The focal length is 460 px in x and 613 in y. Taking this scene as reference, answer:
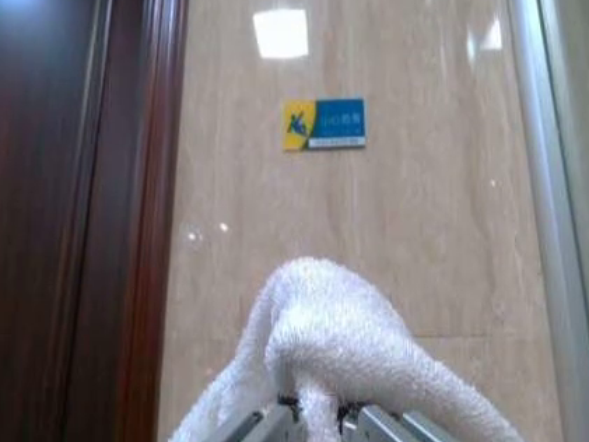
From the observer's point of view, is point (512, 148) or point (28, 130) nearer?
point (512, 148)

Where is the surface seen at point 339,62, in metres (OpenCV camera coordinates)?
(0.070, -0.188, 0.733)

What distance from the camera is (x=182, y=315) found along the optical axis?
636 millimetres

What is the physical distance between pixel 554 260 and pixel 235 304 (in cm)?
43.0

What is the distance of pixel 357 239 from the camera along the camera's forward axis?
648 millimetres

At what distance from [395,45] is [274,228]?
296mm

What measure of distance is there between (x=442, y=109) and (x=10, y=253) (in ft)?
2.447

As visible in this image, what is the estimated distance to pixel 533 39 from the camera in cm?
69.1

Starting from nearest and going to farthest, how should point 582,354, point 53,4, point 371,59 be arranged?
point 582,354 < point 371,59 < point 53,4

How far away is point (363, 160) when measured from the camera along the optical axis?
68.3 centimetres

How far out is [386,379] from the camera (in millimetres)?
170

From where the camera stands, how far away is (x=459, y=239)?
2.089 feet

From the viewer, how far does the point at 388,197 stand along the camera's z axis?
662 millimetres

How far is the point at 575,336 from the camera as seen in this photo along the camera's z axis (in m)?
0.559

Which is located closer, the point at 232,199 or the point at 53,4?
the point at 232,199

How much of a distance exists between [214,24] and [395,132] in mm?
330

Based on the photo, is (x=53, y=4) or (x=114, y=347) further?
(x=53, y=4)

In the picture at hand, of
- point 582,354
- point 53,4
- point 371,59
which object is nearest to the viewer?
point 582,354

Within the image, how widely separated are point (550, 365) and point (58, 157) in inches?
32.97

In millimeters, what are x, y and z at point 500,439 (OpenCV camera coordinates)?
(78, 63, 170)

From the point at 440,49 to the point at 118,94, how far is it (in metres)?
0.577

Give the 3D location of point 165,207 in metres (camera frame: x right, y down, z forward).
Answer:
(-0.187, -0.014, 0.661)

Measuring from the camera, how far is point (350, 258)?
0.642 meters
